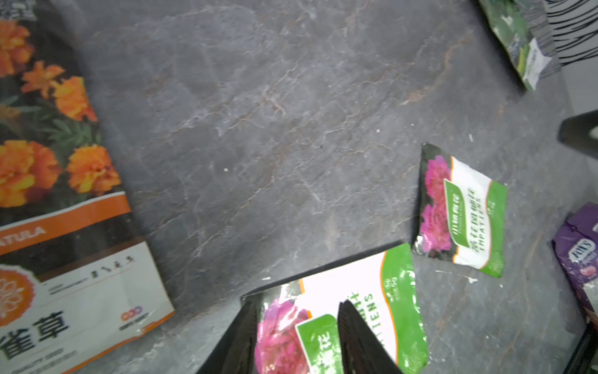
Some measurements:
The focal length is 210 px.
(1) If the gripper were lined up over the green packet at pixel (297, 346) but meant to reach the green-white packet at pixel (462, 198), which way should it shift in the image, right or left?
Solution: Right.
(2) To stretch a string straight from the camera to one object, which needs the longer string, the green packet at pixel (297, 346) or the green-white packet at pixel (462, 198)?
Solution: The green-white packet.
(3) Pulling a string tight with the green packet at pixel (297, 346) as the anchor and the green-white packet at pixel (462, 198) as the far end, which way does it stretch in the image, left or right?
Solution: Right.
(4) Scrolling through this picture from its upper end, which of the green-white packet at pixel (462, 198) or the orange-flower packet at pixel (84, 298) do you come across first?
Solution: The green-white packet.
(5) In a 1x2 grid whose cells are indexed by decreasing x, which cell contains the orange-flower packet at pixel (84, 298), column 1 or column 0?
Solution: Column 1.
(6) If horizontal pixel positions are counted from the image's left edge, is the orange-flower packet at pixel (84, 298)'s value smaller or larger than the gripper's?
Solution: Smaller.
